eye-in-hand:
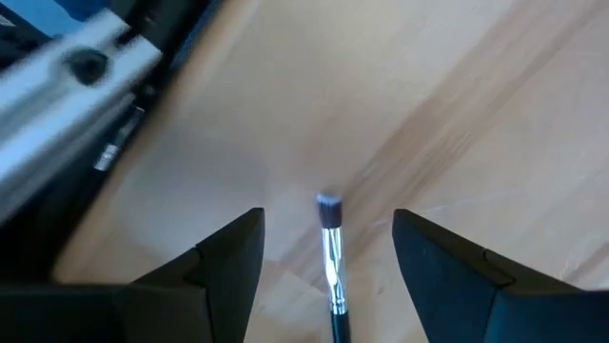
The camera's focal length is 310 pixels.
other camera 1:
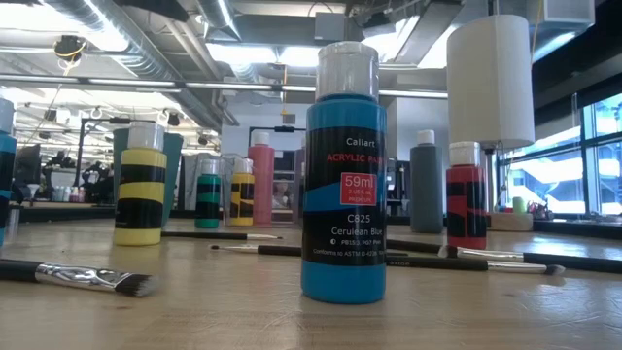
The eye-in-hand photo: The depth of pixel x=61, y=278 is 13 centimeters.
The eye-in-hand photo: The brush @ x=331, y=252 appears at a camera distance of 12 centimeters.
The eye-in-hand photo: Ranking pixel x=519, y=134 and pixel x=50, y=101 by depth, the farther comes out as pixel x=519, y=134.
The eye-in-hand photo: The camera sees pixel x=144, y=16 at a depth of 9 centimeters.
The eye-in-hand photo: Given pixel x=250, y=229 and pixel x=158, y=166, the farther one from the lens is pixel x=158, y=166.
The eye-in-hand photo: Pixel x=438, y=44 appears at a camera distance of 10 centimeters.
